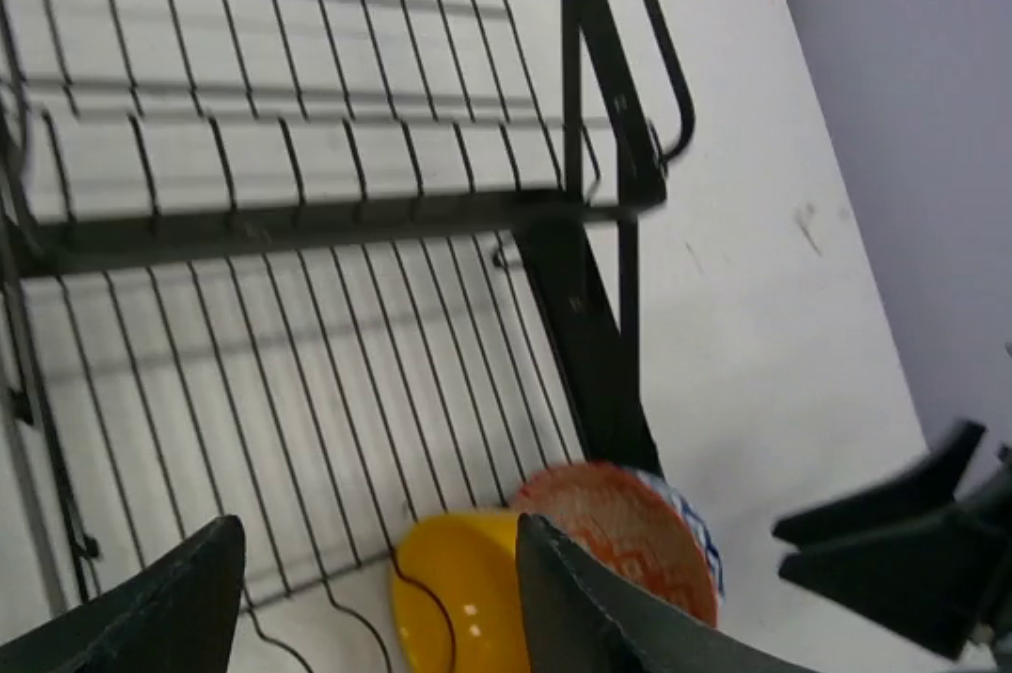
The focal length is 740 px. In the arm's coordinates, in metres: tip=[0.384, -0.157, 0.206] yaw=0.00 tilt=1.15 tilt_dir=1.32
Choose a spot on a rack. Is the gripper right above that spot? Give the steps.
Rack: at (294, 183)
Spot straight below the gripper: (172, 553)
Offset right in the picture ≈ 0.045 m
Offset up in the picture ≈ 0.187 m
Picture right, in the arm's axes = (cos(yaw), sin(yaw)) = (cos(0.00), sin(0.00)) = (1.000, 0.000)
Picture up, in the arm's axes = (-sin(yaw), cos(yaw)) = (0.000, 1.000)
Move = offset right × picture right + offset up × picture up = 0.045 × (1.000, 0.000) + 0.187 × (0.000, 1.000) = (0.045, 0.187) m
Goal = tip + move = (0.384, -0.157) + (0.045, 0.187) = (0.429, 0.030) m
Length of the move = √(0.045² + 0.187²) = 0.192 m
Lined up (within 0.02 m)? 0.192 ≥ 0.02, so no
